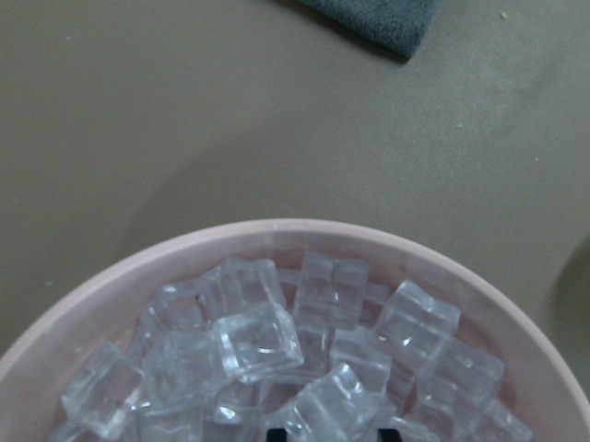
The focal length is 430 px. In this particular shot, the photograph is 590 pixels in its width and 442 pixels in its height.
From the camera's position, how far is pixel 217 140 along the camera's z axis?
223 millimetres

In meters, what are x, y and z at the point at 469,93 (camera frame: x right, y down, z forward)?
(0.096, -0.070, 0.235)

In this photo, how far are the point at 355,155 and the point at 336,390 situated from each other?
0.124m

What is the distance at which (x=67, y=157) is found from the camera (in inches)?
8.50

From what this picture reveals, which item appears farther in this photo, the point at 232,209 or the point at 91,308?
the point at 232,209

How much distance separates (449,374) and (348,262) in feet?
0.180

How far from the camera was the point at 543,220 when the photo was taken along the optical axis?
0.235m

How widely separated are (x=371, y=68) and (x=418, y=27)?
31mm

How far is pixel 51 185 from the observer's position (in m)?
0.214

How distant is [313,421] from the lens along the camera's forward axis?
14.8cm

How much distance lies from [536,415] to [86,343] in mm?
157

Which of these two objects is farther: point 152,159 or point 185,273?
point 152,159

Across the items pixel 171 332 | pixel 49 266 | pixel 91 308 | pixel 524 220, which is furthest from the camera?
pixel 524 220

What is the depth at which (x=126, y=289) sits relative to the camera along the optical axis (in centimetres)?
13.9

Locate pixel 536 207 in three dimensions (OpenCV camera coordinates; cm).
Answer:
(13.3, -0.7, 23.5)

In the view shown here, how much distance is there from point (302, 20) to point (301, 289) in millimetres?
151

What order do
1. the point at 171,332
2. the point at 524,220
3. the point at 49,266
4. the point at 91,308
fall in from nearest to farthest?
the point at 91,308 < the point at 171,332 < the point at 49,266 < the point at 524,220

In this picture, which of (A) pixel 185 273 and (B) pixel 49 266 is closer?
(A) pixel 185 273

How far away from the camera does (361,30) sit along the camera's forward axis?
8.82 inches

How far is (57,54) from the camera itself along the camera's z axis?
218 millimetres

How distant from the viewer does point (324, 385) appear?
15.0cm

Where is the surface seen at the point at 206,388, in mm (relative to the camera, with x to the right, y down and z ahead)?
(-31, 59, 148)

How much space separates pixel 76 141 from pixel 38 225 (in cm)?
4.6
